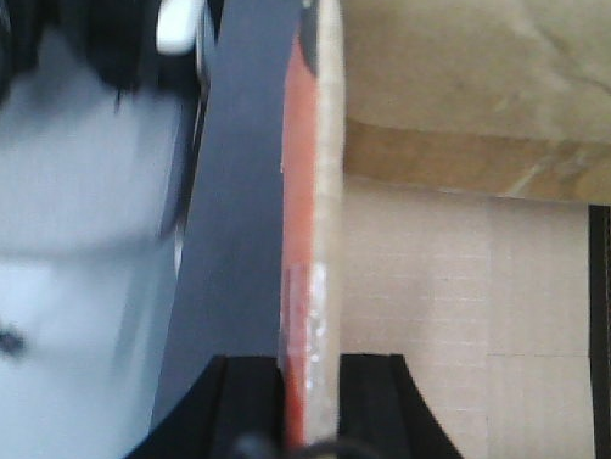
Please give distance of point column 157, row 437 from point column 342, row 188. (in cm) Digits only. 21.7
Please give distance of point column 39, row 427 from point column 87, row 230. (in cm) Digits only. 50.1
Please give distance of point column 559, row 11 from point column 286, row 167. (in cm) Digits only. 8.0
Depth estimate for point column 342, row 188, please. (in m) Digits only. 0.290
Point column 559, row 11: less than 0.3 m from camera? Yes.
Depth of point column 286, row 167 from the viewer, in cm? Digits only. 15.0
